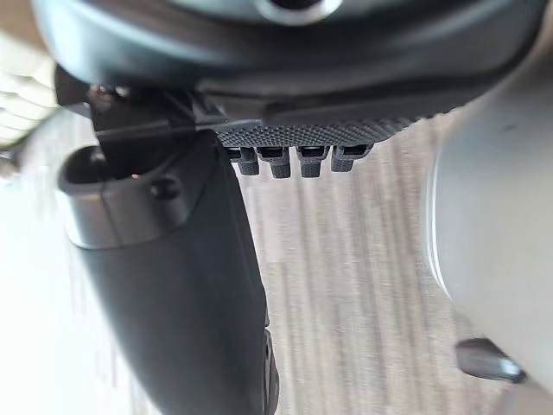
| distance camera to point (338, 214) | 675 mm |
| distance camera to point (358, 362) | 633 mm |
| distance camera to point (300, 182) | 731 mm |
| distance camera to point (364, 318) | 632 mm |
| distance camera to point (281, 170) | 133 mm |
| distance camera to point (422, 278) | 578 mm |
